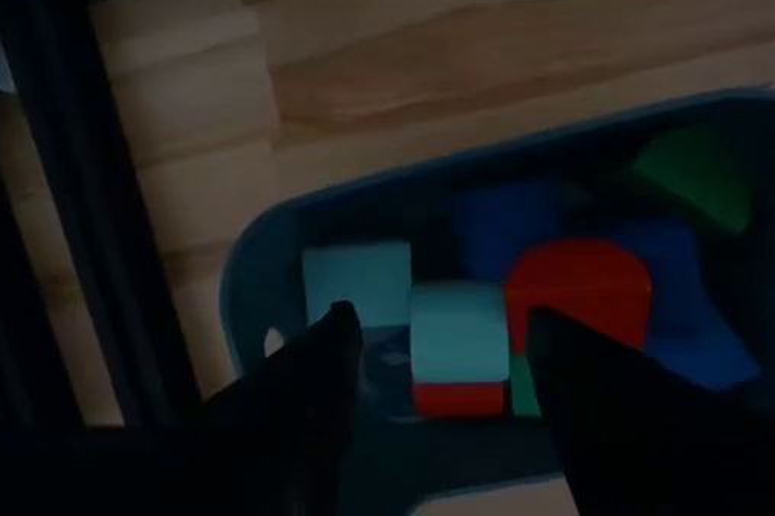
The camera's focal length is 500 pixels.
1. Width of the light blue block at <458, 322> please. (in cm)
2.9 cm
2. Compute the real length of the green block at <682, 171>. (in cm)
3.3 cm
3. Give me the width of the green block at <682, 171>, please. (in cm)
2.1 cm
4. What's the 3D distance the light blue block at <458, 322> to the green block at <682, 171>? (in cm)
7.5 cm
